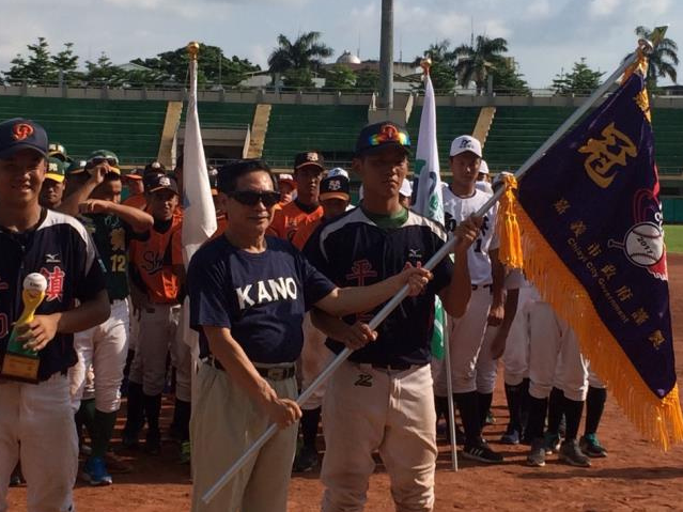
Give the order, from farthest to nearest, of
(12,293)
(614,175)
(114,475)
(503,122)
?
(503,122) → (114,475) → (614,175) → (12,293)

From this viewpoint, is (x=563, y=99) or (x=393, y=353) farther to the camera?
(x=563, y=99)

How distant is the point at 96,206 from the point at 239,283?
11.2ft

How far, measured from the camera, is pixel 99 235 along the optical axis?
8.60 metres

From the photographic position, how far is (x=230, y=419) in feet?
16.2

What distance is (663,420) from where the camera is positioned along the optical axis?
596cm

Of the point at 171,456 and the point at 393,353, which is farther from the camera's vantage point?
the point at 171,456

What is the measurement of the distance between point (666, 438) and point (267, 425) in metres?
2.28

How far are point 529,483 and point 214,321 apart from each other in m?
4.25

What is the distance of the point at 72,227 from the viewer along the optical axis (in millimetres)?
5027

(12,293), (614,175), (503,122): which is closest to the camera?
(12,293)

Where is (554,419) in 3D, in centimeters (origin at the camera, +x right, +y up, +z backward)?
(176, -135, -916)

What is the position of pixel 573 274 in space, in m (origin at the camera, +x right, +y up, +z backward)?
(1.25, -0.10, -5.96)

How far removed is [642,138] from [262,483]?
272 cm

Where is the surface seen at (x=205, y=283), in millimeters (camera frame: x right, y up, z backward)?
(-588, -121, -4849)

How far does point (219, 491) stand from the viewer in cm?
490

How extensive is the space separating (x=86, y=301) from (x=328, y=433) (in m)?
1.30

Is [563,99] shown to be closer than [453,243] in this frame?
No

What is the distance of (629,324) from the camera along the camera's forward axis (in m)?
5.95

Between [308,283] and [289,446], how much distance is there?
75 cm

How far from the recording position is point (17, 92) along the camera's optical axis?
59.6 metres

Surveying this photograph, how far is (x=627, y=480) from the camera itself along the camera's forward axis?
8413 mm

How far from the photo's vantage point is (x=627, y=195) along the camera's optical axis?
5883mm
